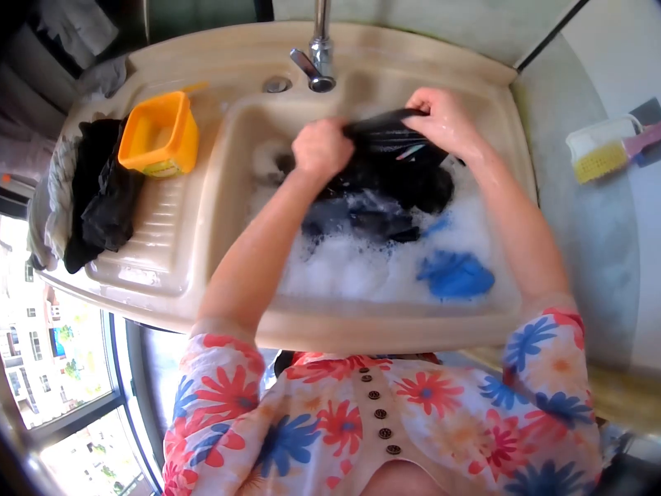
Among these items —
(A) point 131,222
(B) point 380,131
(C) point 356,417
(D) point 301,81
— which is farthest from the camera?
(D) point 301,81

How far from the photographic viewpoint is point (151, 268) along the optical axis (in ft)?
1.21

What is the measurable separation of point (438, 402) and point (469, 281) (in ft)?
1.02

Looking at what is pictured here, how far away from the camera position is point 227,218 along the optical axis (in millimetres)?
411

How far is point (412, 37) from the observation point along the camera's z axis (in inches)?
14.30

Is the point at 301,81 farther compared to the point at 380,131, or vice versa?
the point at 301,81

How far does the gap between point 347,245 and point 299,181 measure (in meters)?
0.22

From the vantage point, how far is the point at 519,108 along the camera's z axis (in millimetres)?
392

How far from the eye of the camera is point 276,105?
0.40 metres

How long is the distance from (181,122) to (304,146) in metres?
0.20

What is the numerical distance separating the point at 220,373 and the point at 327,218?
0.36 meters

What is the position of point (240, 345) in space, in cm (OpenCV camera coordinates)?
(-9.0, 9.5, 22.7)

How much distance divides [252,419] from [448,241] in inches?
18.22

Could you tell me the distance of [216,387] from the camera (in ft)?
0.57

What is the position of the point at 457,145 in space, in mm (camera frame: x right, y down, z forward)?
(138, -112, 238)

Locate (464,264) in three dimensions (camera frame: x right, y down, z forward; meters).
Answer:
(0.265, 0.034, 0.455)

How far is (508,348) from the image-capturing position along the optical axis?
8.88 inches

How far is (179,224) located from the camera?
0.38 meters

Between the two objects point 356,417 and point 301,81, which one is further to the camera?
point 301,81

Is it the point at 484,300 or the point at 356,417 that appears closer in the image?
the point at 356,417

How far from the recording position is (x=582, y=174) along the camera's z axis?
19.5 cm

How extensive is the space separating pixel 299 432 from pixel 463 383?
0.548ft

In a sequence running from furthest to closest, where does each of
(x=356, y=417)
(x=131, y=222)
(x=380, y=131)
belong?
1. (x=131, y=222)
2. (x=380, y=131)
3. (x=356, y=417)
